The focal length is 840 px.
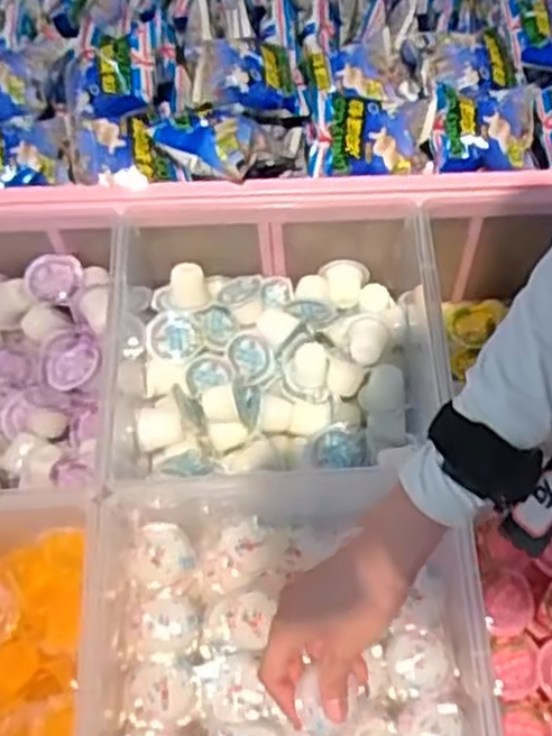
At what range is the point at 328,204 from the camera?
0.721 metres

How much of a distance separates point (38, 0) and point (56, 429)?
1.634 feet

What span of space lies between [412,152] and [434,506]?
39.4 cm

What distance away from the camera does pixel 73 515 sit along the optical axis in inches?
24.29

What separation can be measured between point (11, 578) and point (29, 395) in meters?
0.155

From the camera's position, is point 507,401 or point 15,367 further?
point 15,367

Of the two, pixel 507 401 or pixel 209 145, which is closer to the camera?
pixel 507 401

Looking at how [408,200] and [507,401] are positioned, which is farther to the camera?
[408,200]

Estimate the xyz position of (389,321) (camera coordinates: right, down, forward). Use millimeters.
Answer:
(108, -43, 765)

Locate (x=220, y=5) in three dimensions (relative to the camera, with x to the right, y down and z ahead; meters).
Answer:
(-0.057, -0.406, 0.948)

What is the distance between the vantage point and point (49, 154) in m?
0.786

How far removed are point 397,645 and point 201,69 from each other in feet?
1.811

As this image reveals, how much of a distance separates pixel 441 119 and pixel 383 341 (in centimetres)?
21.7

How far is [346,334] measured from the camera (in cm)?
76.8

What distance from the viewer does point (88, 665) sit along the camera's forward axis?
1.970ft

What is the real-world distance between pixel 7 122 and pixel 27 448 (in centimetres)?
30.7

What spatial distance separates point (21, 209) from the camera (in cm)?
73.1

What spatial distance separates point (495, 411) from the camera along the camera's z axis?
0.455 meters

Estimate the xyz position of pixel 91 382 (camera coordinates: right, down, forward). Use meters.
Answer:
(-0.151, 0.012, 0.724)

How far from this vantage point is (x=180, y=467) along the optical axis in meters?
0.709

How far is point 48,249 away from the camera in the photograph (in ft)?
2.513
